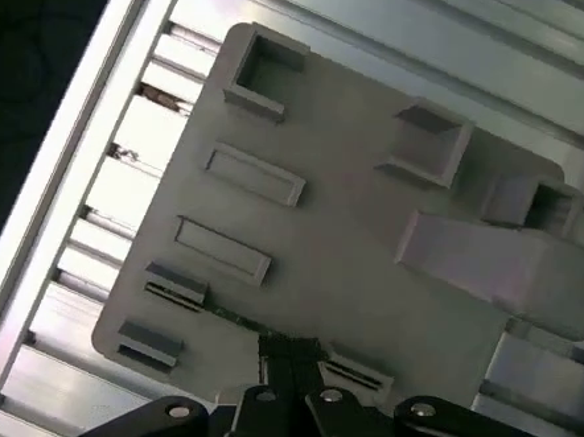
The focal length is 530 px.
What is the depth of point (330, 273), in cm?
30.0
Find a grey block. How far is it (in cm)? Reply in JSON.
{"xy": [229, 164], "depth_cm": 29.2}
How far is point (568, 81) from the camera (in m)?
0.316
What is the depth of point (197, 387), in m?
0.296
